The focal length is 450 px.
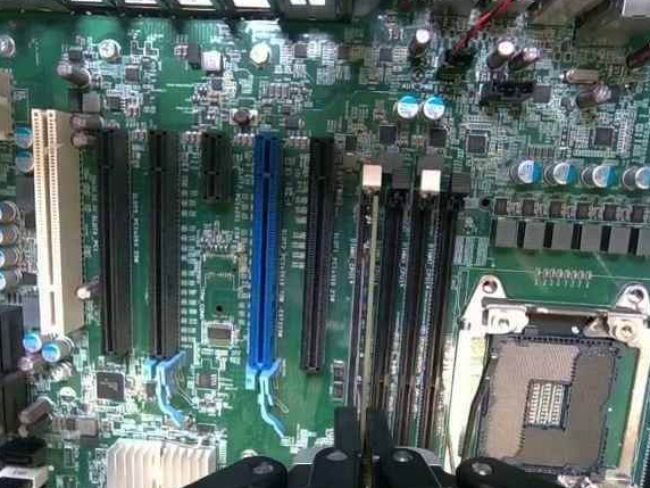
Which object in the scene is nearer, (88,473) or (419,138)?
(419,138)

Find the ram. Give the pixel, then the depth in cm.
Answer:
(367, 317), 17.6 cm

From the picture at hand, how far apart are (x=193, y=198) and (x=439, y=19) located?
115 mm

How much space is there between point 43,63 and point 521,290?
0.679ft

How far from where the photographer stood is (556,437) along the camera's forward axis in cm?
18.1

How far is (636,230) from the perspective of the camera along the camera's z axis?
165 millimetres

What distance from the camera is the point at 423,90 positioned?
16.8cm

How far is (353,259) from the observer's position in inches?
6.98

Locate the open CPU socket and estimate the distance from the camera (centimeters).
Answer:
(547, 397), 17.9 centimeters

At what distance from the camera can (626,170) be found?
16.6 centimetres

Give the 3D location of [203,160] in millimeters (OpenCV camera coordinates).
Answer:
(-45, -31, 167)

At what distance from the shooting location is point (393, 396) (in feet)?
0.598

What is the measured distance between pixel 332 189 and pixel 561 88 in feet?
0.304

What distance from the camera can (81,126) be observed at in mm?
166

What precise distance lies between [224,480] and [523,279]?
0.133 m

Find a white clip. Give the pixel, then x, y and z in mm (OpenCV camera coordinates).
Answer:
(373, 180), at (17, -22, 155)

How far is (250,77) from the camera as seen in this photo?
0.562ft

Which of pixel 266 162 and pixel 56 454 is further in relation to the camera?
pixel 56 454

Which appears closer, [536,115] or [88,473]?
[536,115]

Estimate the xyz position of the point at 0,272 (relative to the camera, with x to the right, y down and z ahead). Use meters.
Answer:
(-0.131, 0.011, 0.178)
